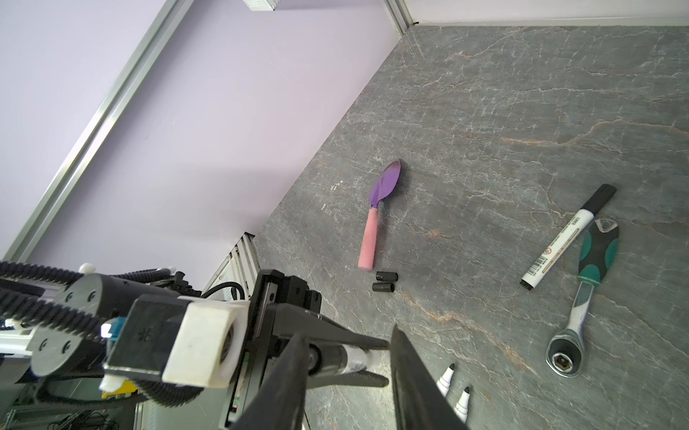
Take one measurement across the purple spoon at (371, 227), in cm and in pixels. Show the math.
Real size ≈ 19.5 cm
Edge pixels: (360, 268), (391, 163)
Apparent size = sqrt((391 - 360)^2 + (268 - 163)^2) = 109 px
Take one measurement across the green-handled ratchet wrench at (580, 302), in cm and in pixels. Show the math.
Real size ≈ 15.5 cm
Edge pixels: (559, 374), (606, 219)
Apparent size = sqrt((606 - 559)^2 + (374 - 219)^2) = 162 px
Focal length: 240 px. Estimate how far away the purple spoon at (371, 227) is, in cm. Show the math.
Distance from the camera = focal length * real size / apparent size = 240 * 19.5 / 109 = 42.9 cm
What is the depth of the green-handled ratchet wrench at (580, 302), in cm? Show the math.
Distance from the camera = focal length * real size / apparent size = 240 * 15.5 / 162 = 23.0 cm
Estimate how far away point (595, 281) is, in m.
0.238
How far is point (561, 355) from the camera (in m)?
0.221
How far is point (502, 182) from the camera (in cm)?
33.8
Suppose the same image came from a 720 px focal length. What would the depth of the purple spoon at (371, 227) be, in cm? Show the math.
Distance from the camera = focal length * real size / apparent size = 720 * 19.5 / 109 = 128.8 cm
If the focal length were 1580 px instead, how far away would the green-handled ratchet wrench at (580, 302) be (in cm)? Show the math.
Distance from the camera = focal length * real size / apparent size = 1580 * 15.5 / 162 = 151.2 cm
